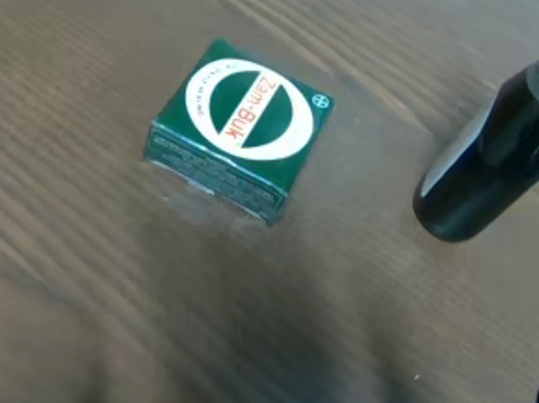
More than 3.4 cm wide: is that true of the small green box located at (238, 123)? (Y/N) Y
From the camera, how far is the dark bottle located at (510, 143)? 234 mm
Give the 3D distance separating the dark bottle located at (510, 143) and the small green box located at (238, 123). 107 mm
